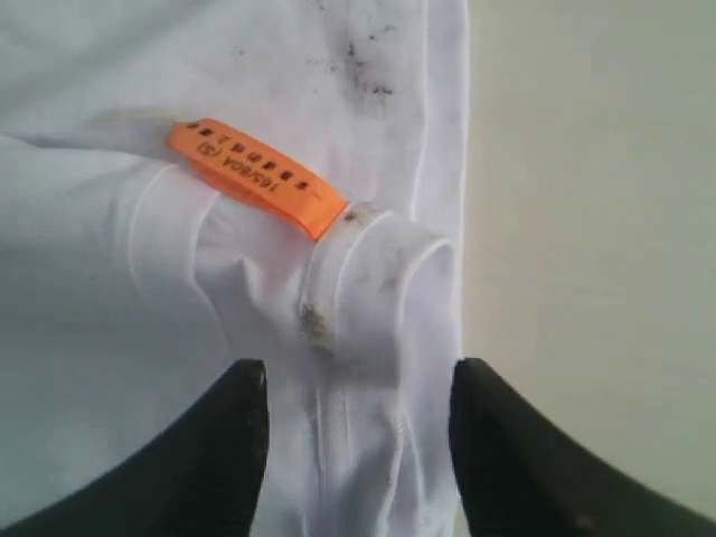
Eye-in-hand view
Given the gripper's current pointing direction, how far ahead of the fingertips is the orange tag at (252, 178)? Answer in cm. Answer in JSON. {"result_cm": 3.9}
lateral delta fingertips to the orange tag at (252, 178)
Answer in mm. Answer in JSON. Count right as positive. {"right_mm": -26}
